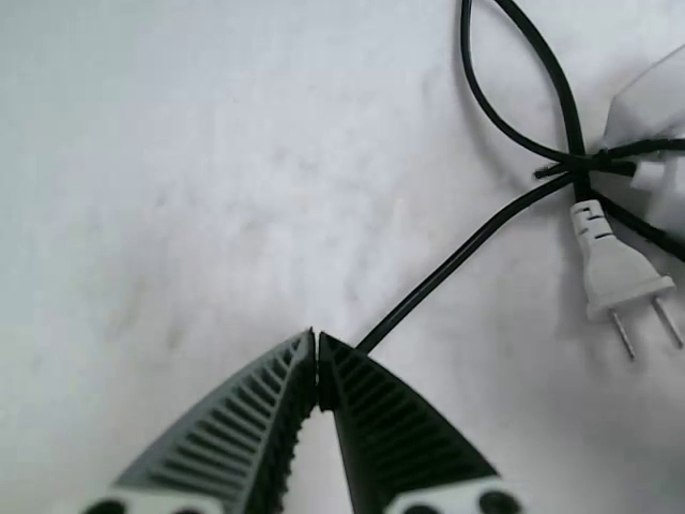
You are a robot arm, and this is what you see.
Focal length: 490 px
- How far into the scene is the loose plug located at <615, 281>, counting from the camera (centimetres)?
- 13.2 centimetres.
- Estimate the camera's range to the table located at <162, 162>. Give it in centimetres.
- 17.8 centimetres.
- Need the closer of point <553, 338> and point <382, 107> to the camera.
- Point <553, 338>.
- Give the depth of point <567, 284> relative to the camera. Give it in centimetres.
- 14.1 centimetres.
